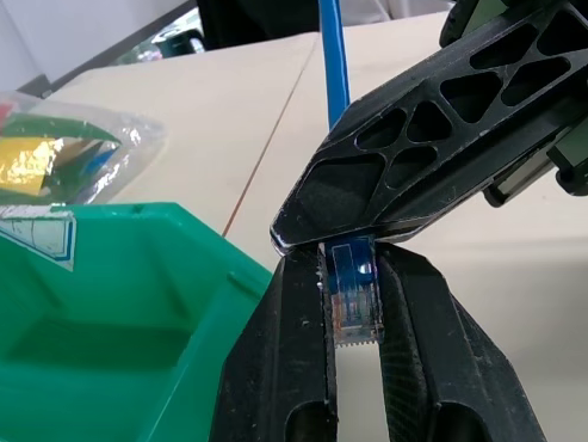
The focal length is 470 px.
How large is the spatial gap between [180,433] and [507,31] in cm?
15.5

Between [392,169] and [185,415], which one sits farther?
[185,415]

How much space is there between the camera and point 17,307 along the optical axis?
26.4 centimetres

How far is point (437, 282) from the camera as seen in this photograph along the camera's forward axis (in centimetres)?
7.7

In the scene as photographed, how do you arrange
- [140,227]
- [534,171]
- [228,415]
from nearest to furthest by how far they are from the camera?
[228,415], [534,171], [140,227]

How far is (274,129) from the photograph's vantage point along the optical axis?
41.8 centimetres

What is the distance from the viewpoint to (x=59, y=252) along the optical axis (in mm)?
234

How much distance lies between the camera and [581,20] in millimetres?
92

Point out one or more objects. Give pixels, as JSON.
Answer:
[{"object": "clear plug", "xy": [353, 301]}, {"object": "blue cable", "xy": [332, 44]}]

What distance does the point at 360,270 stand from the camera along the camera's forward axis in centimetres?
8.6

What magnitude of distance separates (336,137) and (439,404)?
0.183 ft

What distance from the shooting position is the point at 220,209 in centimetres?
34.6

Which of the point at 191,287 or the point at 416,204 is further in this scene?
the point at 191,287

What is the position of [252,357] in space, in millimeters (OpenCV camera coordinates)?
(-6, 19, 65)

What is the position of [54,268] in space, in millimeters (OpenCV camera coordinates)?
(-124, 24, 244)

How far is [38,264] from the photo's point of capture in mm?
246

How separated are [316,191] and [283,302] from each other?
0.028 metres

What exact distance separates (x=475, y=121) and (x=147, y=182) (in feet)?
1.187
